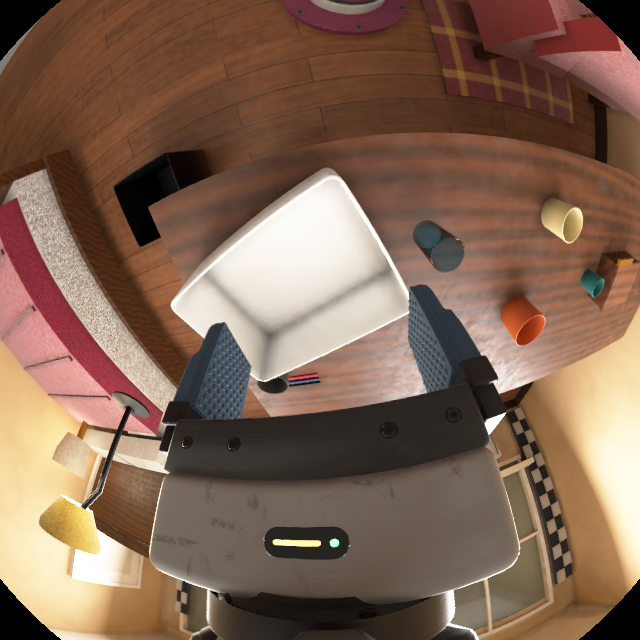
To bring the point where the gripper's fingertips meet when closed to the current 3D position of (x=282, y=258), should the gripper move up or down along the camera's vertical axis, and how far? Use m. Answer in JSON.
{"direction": "up", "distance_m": 0.114}

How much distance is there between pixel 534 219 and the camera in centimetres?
35.5

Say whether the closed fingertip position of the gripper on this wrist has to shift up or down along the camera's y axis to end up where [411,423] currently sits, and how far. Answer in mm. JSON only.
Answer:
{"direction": "down", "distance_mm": 20}

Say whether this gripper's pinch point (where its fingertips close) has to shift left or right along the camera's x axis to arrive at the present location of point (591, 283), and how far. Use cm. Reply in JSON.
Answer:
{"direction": "right", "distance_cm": 77.2}

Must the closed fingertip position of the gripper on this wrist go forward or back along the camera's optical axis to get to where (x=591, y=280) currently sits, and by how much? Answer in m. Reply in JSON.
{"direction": "forward", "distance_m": 0.261}

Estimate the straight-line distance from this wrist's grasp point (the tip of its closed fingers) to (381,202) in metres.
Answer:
0.32

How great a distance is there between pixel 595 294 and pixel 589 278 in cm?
6.2

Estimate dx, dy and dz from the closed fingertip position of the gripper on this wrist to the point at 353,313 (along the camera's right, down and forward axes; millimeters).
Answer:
(56, -17, 286)

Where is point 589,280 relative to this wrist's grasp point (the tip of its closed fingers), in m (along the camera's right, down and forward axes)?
(0.773, -0.120, 0.269)

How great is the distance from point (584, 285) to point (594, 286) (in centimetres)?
4.6

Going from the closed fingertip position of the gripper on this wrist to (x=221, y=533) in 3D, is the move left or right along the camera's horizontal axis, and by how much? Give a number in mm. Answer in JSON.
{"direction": "left", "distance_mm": 24}

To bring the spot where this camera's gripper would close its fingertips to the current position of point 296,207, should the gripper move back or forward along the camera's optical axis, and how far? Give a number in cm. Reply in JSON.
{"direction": "forward", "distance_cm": 23.4}

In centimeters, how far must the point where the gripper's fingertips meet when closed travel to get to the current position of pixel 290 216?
30.3

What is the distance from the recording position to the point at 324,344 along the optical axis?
407 millimetres

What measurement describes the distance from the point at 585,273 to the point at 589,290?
0.05 meters

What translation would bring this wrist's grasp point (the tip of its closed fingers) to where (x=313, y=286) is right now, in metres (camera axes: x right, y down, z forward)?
(-0.012, -0.069, 0.329)

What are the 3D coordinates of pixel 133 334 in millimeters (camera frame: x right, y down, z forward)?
(-1128, 88, 1204)

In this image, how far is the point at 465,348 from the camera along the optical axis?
0.253 feet

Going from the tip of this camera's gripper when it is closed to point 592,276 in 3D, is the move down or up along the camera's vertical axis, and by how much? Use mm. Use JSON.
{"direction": "up", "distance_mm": 131}

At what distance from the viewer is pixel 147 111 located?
26.81 inches
